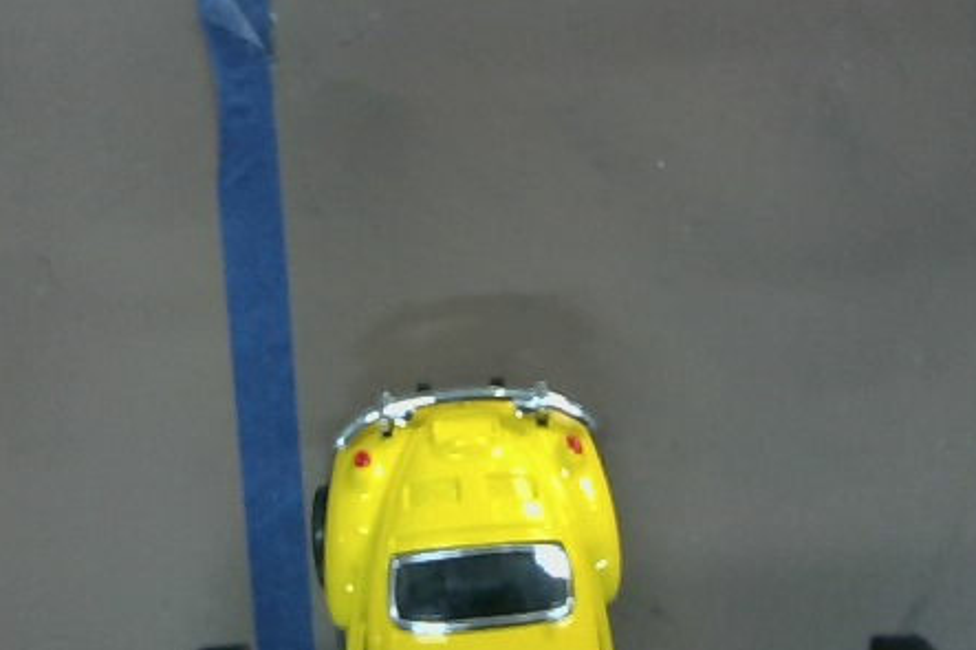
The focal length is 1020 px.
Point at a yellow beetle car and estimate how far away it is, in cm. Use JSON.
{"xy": [465, 538], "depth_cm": 14.9}
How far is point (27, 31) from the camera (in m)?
0.157
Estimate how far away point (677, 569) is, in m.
0.184
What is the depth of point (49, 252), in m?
0.164
